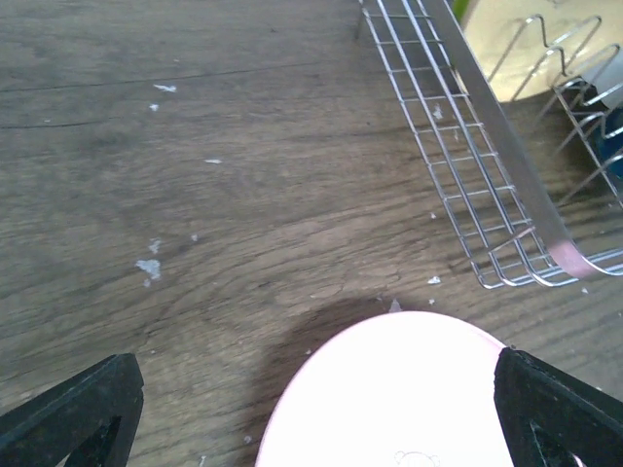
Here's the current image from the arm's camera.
- Please state whether the rack at (529, 229) is down or up from the pink plate at (394, 393) in the image frame.
- Up.
- I need the rack at (529, 229) at the pink plate at (394, 393). Do I move it left or right in the picture?
- Left.
- would the gripper's fingertips end up short of the pink plate at (394, 393) after going 2 in forward? (yes/no)
- Yes.
